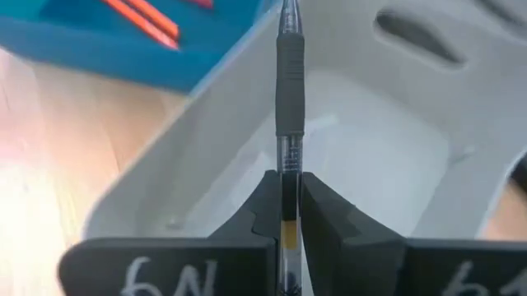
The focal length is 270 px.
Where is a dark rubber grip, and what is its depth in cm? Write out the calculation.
Location: (290, 90)
Opposite edges: (290, 33), (290, 135)
Size in pixels = 135 - 33 = 102 px
Physical size ~ 3.5 cm
Distance = focal length * physical size / size in pixels = 270 * 3.5 / 102 = 9.3 cm
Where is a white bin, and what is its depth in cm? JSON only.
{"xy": [370, 156], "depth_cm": 18.9}
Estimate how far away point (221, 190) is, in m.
0.187
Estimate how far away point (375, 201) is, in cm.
17.8
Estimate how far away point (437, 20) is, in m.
0.145
